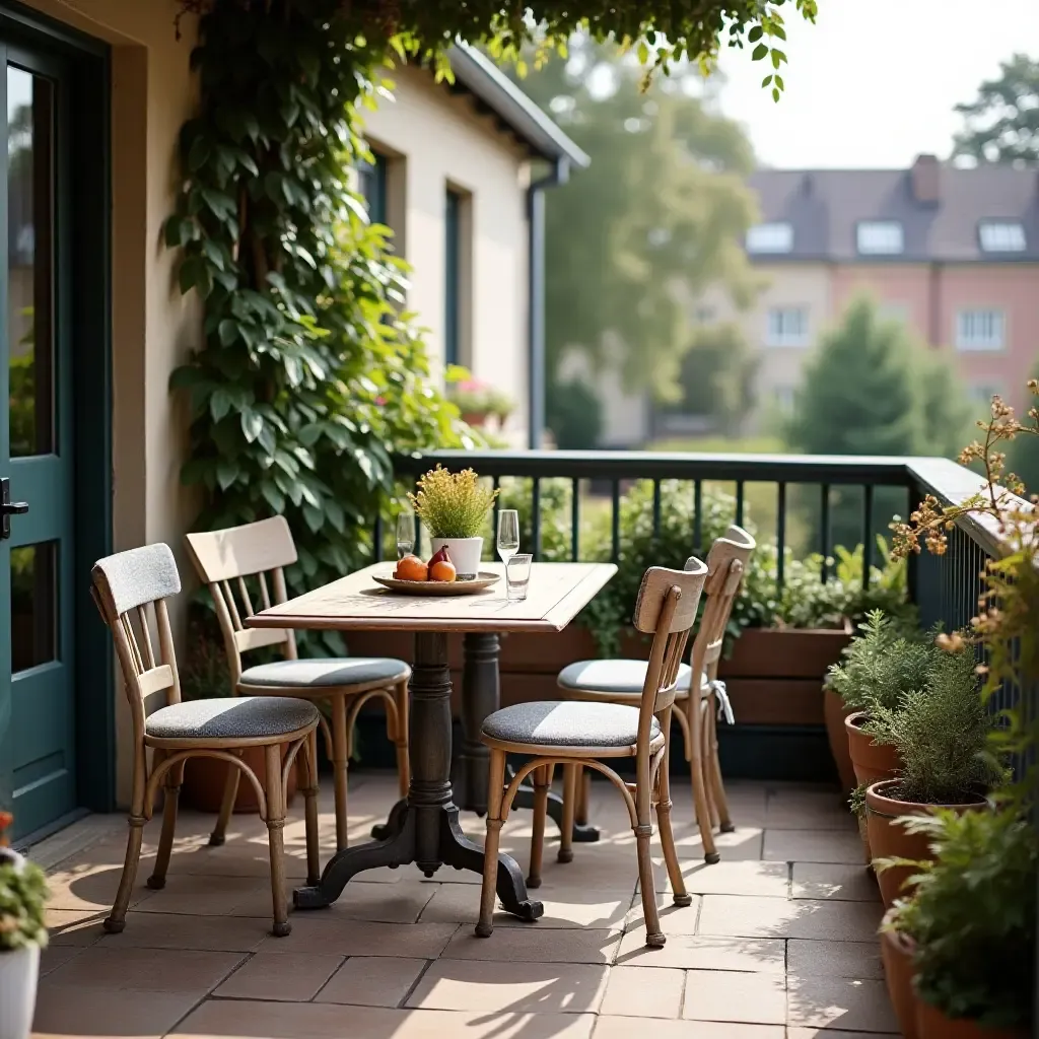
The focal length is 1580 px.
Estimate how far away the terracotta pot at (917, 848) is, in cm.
339.1
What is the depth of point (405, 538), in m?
4.16
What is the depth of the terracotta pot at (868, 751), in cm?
382.6
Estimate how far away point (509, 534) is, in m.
3.99
